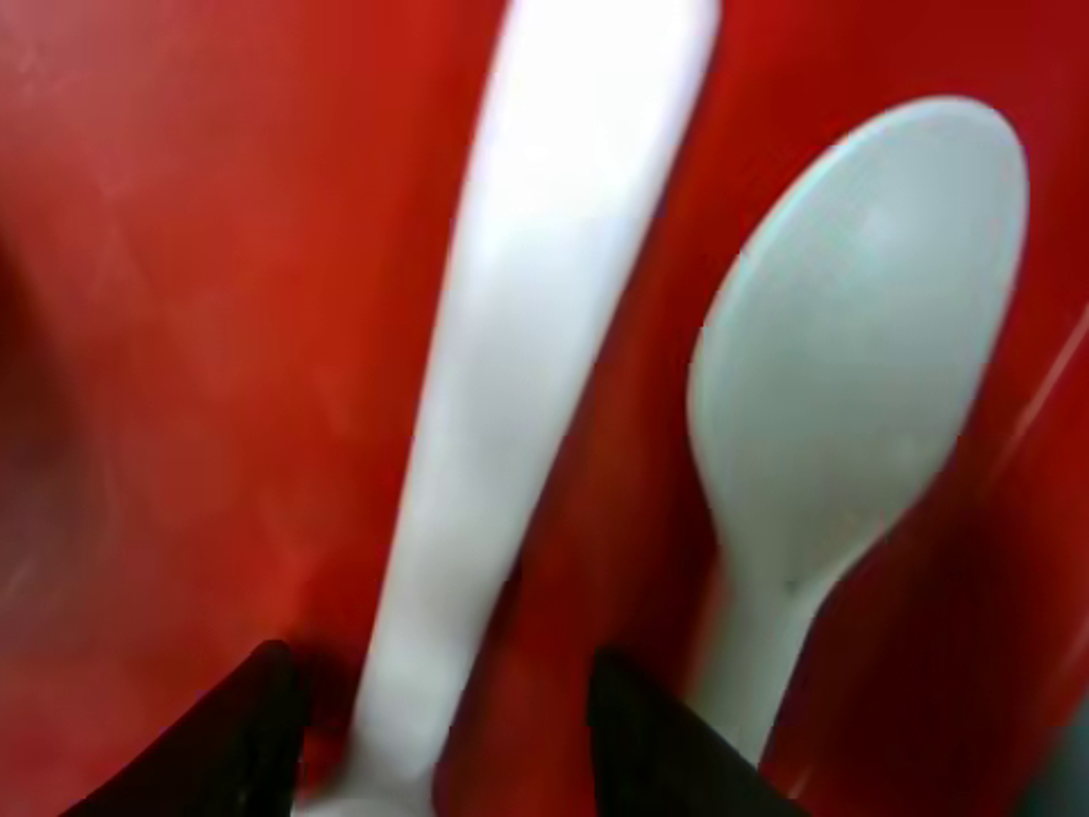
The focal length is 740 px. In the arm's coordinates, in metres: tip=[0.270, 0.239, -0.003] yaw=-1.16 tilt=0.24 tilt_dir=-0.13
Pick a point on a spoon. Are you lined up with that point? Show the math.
Spoon: at (849, 341)
Going straight down, the gripper lands at: (441, 676)
Gap right in the picture ≈ 0.050 m
Gap up in the picture ≈ 0.044 m
Picture right, in the arm's axes = (cos(yaw), sin(yaw)) = (cos(-1.16), sin(-1.16)) = (0.399, -0.917)
Picture up, in the arm's axes = (-sin(yaw), cos(yaw)) = (0.917, 0.399)
Move = gap right · picture right + gap up · picture up = 0.050 · (0.399, -0.917) + 0.044 · (0.917, 0.399) = (0.060, -0.028) m
New position = tip + move = (0.270, 0.239) + (0.060, -0.028) = (0.330, 0.211) m
Distance to move = √(0.060² + (-0.028)²) = 0.066 m
Lined up (within 0.02 m)? 0.066 ≥ 0.02, so no
